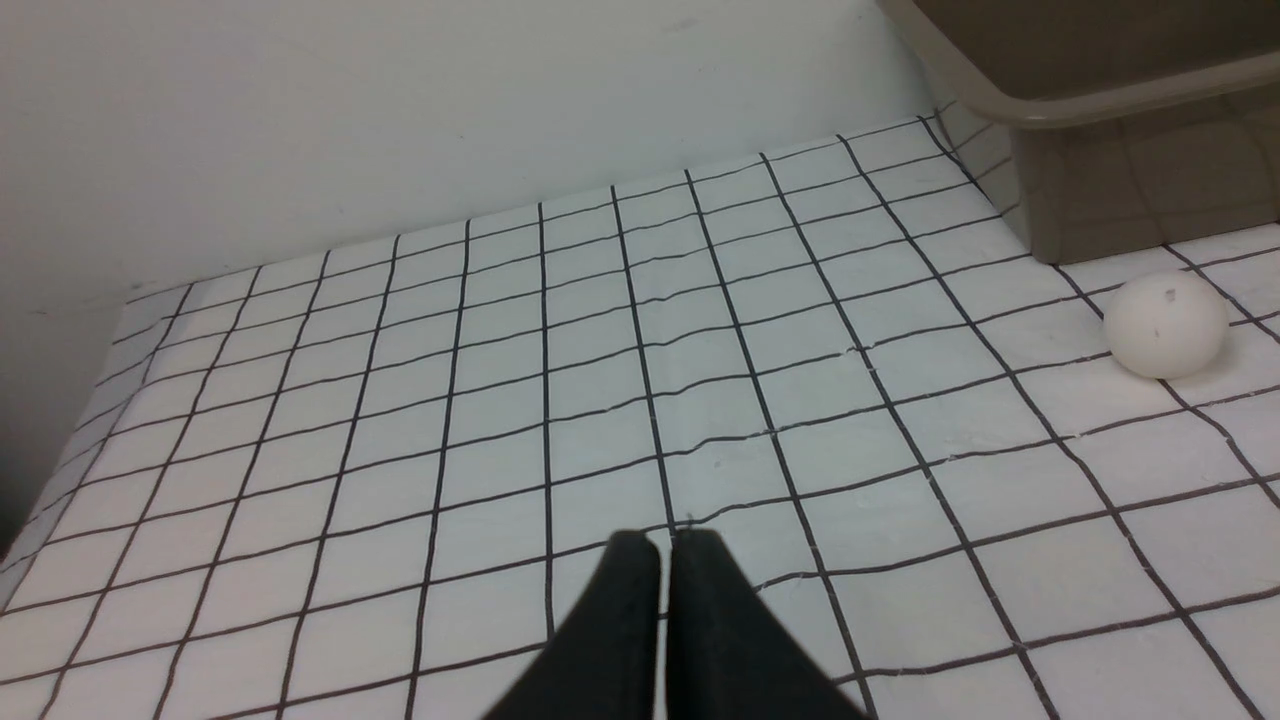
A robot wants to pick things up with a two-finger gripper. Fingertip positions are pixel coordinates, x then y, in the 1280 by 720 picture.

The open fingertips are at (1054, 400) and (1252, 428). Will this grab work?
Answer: No

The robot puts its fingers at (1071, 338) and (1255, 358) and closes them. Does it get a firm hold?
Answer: Yes

